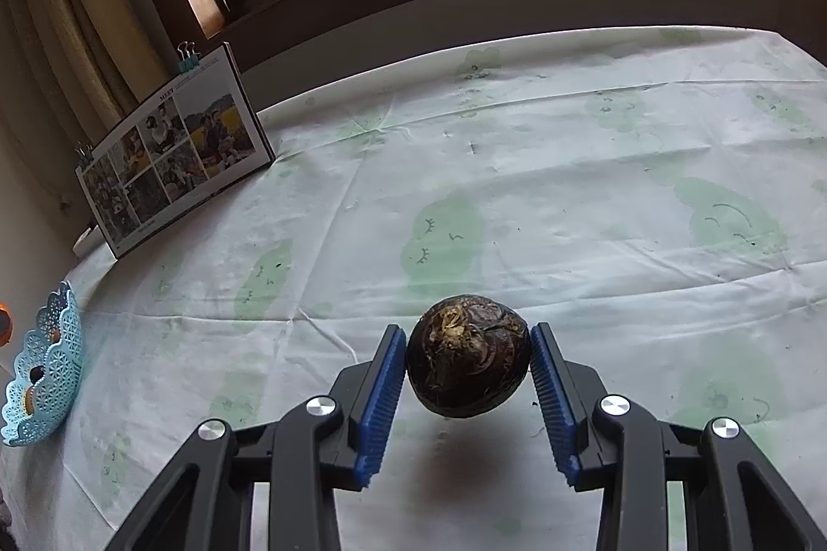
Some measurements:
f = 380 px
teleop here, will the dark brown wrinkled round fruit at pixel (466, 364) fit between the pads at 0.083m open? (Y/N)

Y

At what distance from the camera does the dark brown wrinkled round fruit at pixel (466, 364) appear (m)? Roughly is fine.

Roughly 0.11m.

